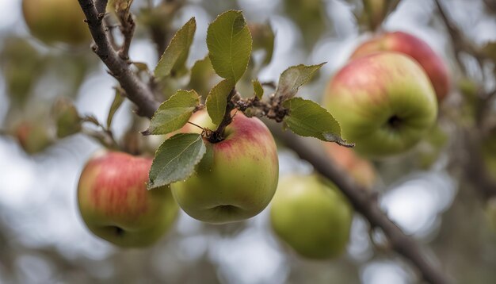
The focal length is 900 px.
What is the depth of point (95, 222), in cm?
67.7
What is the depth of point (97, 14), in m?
0.557
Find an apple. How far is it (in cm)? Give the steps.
Location: (230, 172)
Opposite edges: (201, 220), (261, 122)
Span in pixels = √((261 − 201)² + (220 − 122)²) = 115 px
Real span ≈ 7.4 cm
Distance from the camera = focal length × real span / span in pixels = 900 × 7.4 / 115 = 57.9 cm
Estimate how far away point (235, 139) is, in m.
0.573
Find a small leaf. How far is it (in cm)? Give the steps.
Location: (229, 44)
Opposite edges: (228, 11), (230, 78)
Span in pixels = √((230 − 228)² + (78 − 11)²) = 67 px
Real span ≈ 4.2 cm
Distance from the camera = focal length × real span / span in pixels = 900 × 4.2 / 67 = 56.4 cm
